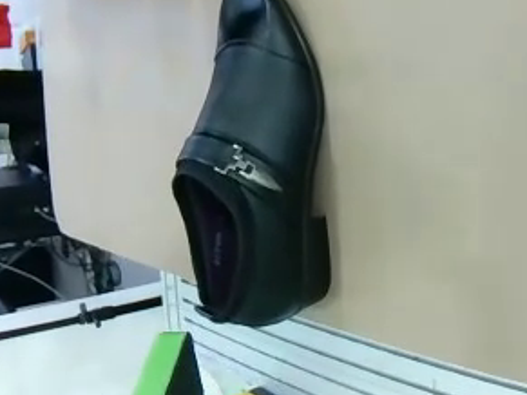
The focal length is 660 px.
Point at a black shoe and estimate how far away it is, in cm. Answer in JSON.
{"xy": [243, 183], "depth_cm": 45.5}
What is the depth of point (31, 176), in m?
2.735
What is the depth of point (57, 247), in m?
3.180
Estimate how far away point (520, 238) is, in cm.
39.1
